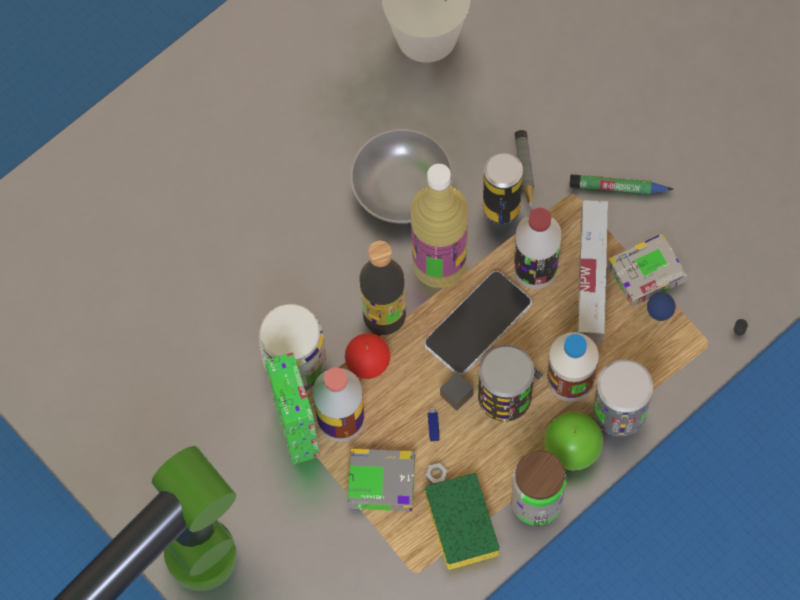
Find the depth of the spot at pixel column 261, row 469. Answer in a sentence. The distance between the camera and the spot at pixel column 261, row 469 comes out to 3.23 meters.
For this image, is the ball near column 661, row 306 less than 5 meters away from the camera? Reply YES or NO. YES
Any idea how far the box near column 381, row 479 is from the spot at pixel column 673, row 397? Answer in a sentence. The distance from the box near column 381, row 479 to the spot at pixel column 673, row 397 is 0.42 meters.
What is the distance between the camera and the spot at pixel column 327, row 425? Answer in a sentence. The spot at pixel column 327, row 425 sits 3.18 meters from the camera.
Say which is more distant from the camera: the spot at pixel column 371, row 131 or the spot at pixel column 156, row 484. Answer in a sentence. Of the two, the spot at pixel column 371, row 131 and the spot at pixel column 156, row 484, the farther is the spot at pixel column 371, row 131.
